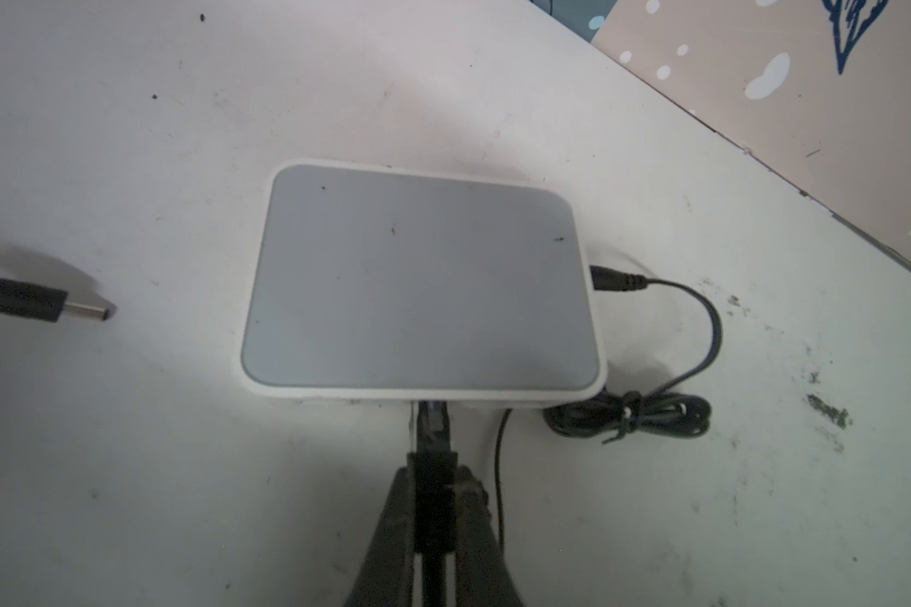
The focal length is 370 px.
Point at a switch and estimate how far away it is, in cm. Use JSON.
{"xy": [422, 277], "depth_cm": 11.0}
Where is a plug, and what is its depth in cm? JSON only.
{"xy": [433, 423], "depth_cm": 10.1}
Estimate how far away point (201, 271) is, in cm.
11.8
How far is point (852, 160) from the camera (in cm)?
25.9
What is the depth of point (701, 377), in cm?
16.3
